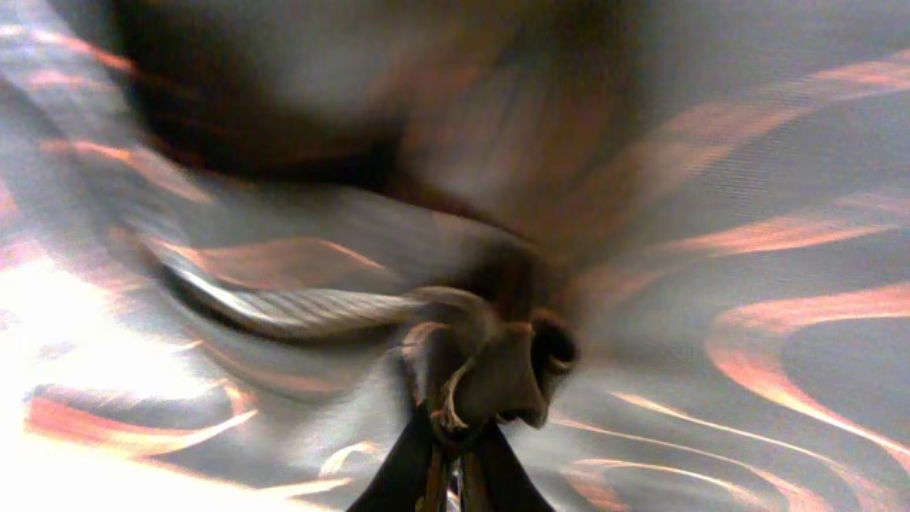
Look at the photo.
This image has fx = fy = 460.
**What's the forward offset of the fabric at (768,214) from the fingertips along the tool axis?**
0.010 meters.

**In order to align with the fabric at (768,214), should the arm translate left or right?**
Right.

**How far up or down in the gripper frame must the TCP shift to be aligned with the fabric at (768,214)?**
Up 0.042 meters.

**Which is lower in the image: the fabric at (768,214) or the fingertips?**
The fingertips.

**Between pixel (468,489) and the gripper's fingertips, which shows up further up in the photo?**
The gripper's fingertips.

